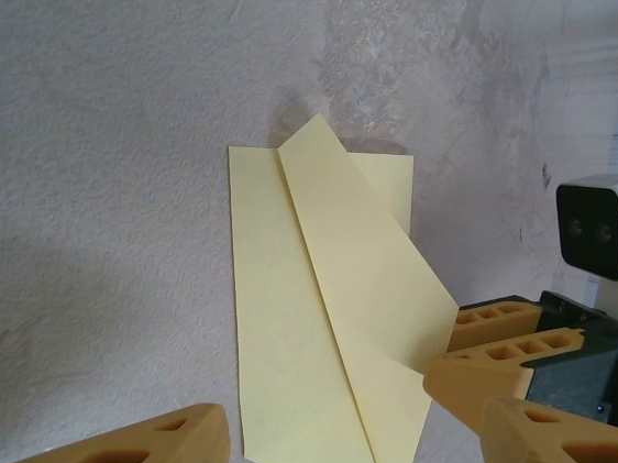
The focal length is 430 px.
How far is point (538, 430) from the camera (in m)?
0.07
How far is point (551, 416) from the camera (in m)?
0.08
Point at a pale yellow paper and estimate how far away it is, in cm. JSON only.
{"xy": [392, 312], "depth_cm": 17.8}
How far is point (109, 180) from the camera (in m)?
0.10
